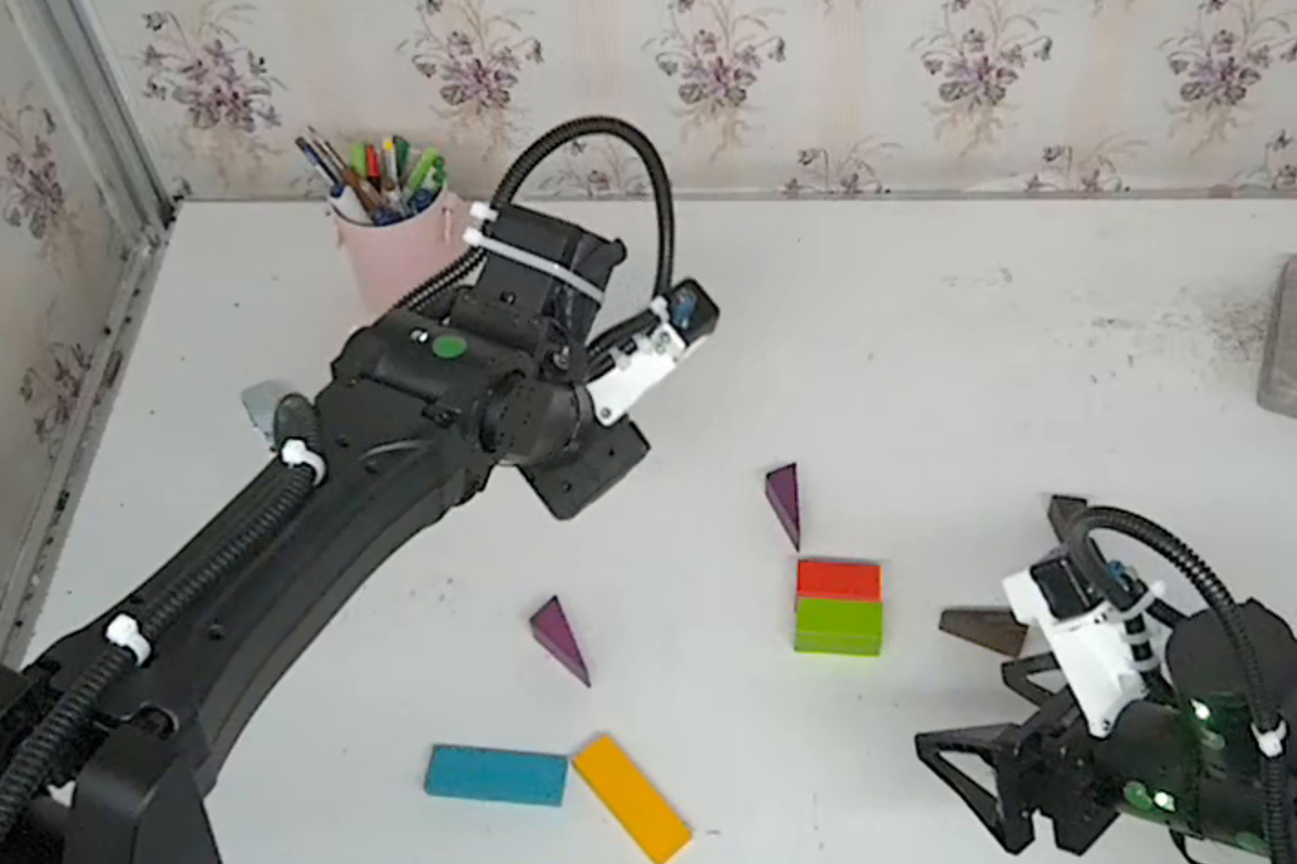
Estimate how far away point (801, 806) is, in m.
0.874
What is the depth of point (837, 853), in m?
0.854
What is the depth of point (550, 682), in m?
0.931
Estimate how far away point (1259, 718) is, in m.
0.554
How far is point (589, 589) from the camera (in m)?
0.968
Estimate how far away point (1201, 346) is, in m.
1.129
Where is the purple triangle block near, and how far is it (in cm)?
(550, 623), 93.1 cm
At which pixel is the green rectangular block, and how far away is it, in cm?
(821, 623), 93.9 cm
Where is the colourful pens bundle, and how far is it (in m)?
(393, 179), 1.091 m
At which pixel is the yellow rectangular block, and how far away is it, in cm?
(634, 802), 88.0 cm
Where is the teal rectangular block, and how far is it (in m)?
(537, 779), 0.885 m
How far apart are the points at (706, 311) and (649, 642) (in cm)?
29.4
